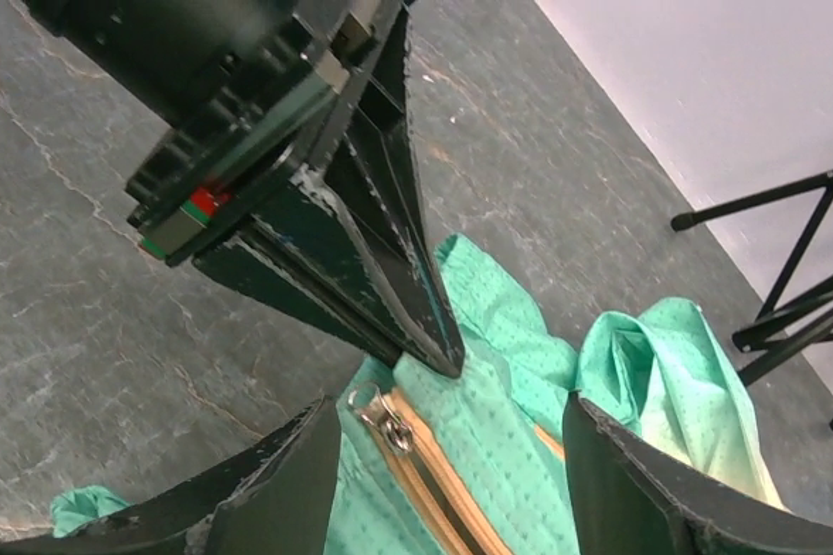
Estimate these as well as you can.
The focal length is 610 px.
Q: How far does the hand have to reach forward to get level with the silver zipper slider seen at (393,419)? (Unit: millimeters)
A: around 18 mm
